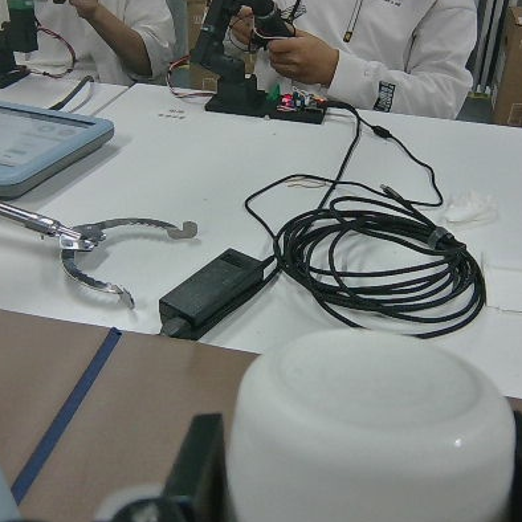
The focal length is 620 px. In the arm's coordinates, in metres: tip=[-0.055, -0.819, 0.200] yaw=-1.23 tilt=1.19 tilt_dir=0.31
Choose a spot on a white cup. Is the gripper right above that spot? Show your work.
White cup: at (370, 435)
Where the gripper would land: (355, 441)
Gap right in the image ≈ -0.004 m
Gap up in the image ≈ -0.039 m
Image right, in the arm's axes = (cos(yaw), sin(yaw)) = (cos(-1.23), sin(-1.23)) = (0.334, -0.942)
Image up, in the arm's axes = (-sin(yaw), cos(yaw)) = (0.942, 0.334)
Move = gap right × image right + gap up × image up = -0.004 × (0.334, -0.942) + (-0.039) × (0.942, 0.334) = (-0.038, -0.009) m
Goal = tip + move = (-0.055, -0.819) + (-0.038, -0.009) = (-0.093, -0.828) m
Length of the move = √((-0.038)² + (-0.009)²) = 0.039 m
Lined up (within 0.02 m)? 0.039 ≥ 0.02, so no
